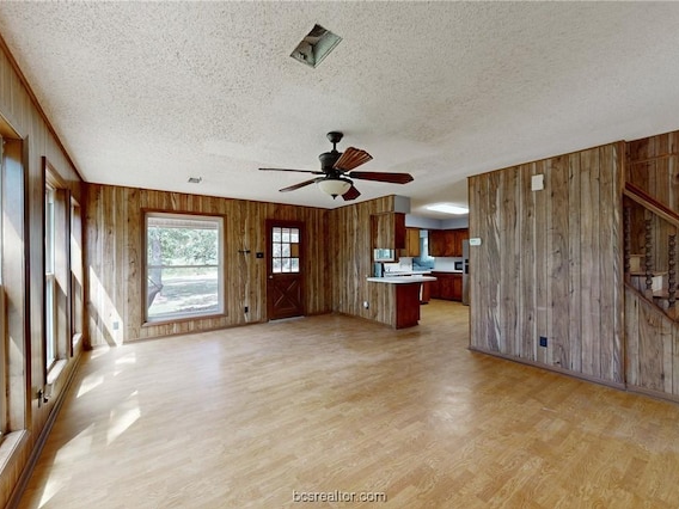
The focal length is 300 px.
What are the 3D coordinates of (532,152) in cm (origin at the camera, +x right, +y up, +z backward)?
(204, 108, -317)

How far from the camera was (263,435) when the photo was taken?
2.21m

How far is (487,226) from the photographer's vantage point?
395 cm

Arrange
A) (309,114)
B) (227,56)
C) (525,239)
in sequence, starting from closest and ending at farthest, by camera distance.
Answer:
(227,56) < (309,114) < (525,239)

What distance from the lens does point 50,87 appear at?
6.35 feet

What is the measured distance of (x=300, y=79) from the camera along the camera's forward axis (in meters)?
1.85

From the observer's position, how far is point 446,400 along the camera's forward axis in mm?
2708

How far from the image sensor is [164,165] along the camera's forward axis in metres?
3.57

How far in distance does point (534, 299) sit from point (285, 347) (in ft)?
10.8

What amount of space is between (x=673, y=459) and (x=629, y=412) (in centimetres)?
63

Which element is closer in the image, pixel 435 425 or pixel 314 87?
pixel 314 87

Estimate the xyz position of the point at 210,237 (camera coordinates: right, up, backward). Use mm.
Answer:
(-2347, 315, -5481)

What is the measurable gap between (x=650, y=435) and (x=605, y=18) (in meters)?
2.73

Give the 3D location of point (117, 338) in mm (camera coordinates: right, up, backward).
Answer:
(-3363, -1279, -4548)

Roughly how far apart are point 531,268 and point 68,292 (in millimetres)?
5324

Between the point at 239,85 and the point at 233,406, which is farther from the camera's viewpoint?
the point at 233,406

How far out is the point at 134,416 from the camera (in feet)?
8.12

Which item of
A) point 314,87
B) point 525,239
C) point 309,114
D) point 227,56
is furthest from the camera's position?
point 525,239

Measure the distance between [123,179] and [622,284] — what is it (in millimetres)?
6067

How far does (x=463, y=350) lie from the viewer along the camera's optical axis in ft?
13.5

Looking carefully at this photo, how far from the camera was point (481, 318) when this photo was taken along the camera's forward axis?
4037 millimetres

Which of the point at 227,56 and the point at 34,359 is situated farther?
the point at 34,359

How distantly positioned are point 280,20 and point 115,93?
1.38 m
